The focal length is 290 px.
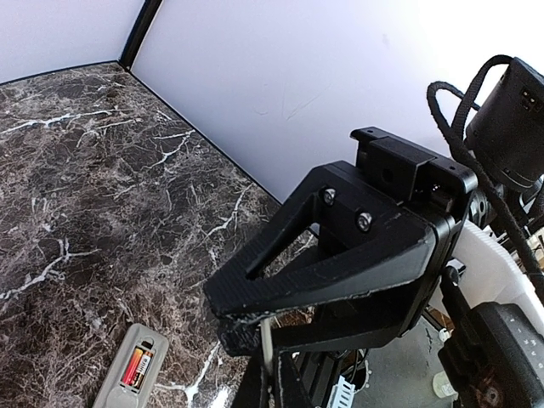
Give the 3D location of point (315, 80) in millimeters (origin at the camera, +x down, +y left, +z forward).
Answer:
(-252, -102, 546)

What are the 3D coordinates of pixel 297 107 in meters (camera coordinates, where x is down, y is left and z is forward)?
(-0.205, -0.067, 0.586)

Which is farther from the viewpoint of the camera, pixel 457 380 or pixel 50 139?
pixel 50 139

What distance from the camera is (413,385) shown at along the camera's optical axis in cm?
48.3

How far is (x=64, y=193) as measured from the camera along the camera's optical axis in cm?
33.8

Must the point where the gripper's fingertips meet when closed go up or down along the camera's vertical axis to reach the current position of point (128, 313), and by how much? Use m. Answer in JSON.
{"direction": "down", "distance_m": 0.073}

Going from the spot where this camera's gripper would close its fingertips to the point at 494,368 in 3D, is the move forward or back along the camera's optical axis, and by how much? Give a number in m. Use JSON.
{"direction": "back", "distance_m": 0.027}

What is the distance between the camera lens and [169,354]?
11.75 inches

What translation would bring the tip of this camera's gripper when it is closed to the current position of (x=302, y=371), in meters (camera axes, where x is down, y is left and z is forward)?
(0.191, -0.052, 0.289)

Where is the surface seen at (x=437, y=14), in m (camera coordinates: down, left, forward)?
(-0.353, -0.320, 0.395)

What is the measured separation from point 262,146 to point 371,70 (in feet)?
0.963

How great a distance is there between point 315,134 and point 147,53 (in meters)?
0.488

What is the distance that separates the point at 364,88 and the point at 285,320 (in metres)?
0.447

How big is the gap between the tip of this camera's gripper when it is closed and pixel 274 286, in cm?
2.8

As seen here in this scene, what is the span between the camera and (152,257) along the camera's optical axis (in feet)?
1.211

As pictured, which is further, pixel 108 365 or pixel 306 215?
pixel 108 365

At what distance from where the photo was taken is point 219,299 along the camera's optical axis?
94 millimetres

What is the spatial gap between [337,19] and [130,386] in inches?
25.67

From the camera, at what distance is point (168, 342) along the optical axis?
29.3 centimetres

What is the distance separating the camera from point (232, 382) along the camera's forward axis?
0.317 meters

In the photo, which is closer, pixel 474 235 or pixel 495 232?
pixel 474 235

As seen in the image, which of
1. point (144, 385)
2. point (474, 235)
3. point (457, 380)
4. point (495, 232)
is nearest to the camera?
point (457, 380)

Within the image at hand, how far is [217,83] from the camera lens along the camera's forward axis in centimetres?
62.6

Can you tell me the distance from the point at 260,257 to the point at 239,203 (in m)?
0.442

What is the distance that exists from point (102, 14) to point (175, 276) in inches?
23.18

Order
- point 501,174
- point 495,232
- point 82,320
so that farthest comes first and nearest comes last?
1. point 82,320
2. point 495,232
3. point 501,174

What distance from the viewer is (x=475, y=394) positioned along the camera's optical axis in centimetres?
7.0
